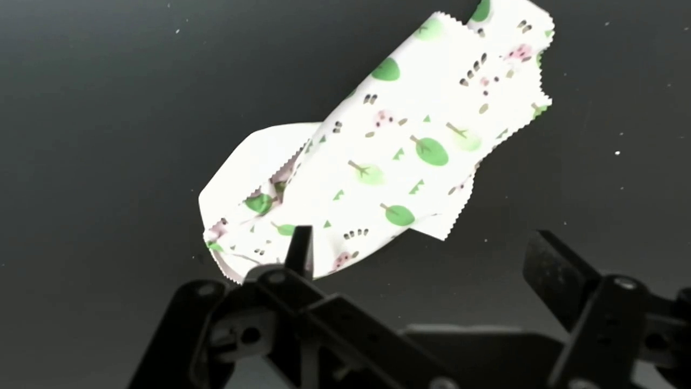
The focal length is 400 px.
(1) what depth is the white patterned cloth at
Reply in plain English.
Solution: The camera is 202 millimeters from the white patterned cloth.
